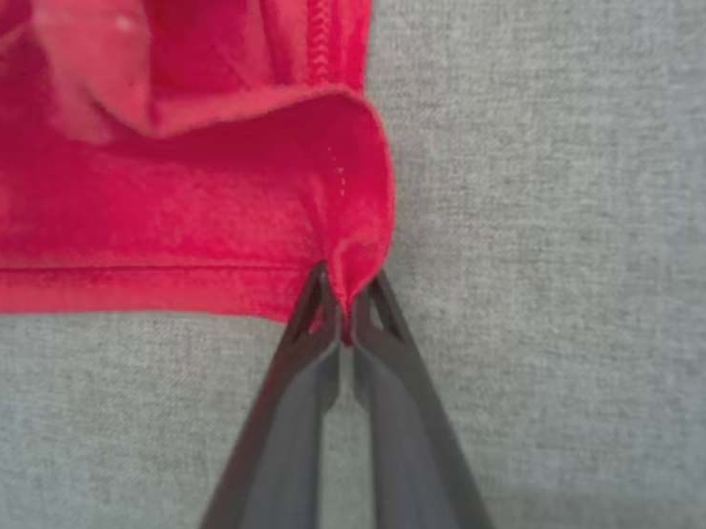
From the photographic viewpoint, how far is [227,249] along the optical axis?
4.02 inches

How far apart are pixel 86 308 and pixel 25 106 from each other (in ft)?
0.165

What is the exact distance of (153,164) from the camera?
0.335 ft

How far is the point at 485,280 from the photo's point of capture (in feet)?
0.308

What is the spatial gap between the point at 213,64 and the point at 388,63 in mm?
39

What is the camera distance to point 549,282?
92mm

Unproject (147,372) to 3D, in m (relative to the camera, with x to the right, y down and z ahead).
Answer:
(-0.046, 0.024, 0.104)

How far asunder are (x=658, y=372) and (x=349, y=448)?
0.061 metres

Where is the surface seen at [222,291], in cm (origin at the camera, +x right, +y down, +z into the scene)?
(-2.9, 0.6, 10.2)

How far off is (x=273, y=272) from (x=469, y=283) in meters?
0.041

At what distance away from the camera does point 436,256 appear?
95 millimetres

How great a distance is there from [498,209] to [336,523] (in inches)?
2.85

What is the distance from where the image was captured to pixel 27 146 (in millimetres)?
106

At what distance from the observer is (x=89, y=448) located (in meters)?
0.107

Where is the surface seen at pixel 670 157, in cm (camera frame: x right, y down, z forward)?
(6.0, -2.0, 9.0)

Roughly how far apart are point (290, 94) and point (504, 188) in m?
0.046

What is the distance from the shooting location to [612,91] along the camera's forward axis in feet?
0.299

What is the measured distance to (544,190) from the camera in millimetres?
92
